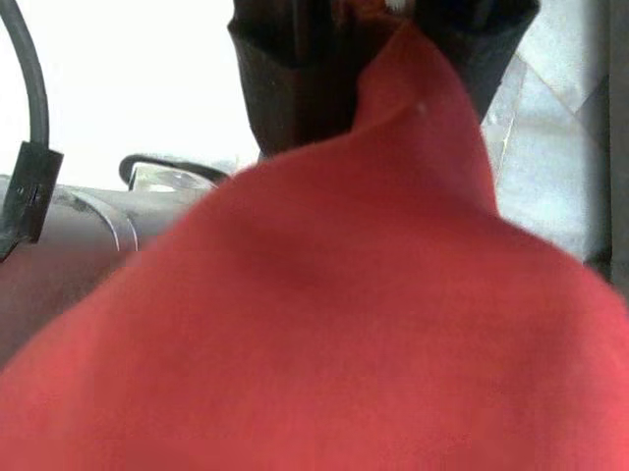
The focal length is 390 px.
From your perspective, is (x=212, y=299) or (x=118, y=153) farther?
(x=118, y=153)

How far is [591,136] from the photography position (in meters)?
0.723

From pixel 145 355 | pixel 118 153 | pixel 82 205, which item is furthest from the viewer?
pixel 118 153

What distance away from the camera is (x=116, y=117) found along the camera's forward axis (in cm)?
57.5

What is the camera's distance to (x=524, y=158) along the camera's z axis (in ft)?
2.318

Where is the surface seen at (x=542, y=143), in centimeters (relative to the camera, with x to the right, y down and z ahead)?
(41.3, -17.7, 70.8)

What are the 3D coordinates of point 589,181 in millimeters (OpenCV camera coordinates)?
(520, -112, 736)

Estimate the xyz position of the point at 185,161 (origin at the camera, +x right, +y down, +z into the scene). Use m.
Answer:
(-0.206, -0.122, 0.602)

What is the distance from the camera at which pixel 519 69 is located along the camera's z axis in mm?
681

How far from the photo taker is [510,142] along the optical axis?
2.288 feet

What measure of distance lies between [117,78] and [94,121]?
7.1cm

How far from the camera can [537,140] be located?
0.706 meters

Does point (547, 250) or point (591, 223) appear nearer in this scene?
point (547, 250)

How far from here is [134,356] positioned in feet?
0.176

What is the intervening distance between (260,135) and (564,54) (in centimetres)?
82.6

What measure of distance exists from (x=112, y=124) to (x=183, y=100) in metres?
0.110

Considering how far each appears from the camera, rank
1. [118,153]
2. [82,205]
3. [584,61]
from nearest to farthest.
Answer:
[82,205], [118,153], [584,61]

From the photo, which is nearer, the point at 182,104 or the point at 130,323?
the point at 130,323

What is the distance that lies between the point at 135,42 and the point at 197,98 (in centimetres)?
11.5

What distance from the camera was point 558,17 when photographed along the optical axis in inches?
26.85

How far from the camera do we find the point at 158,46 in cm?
57.1

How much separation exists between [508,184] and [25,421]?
2.532ft

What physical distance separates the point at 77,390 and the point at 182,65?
62.0cm
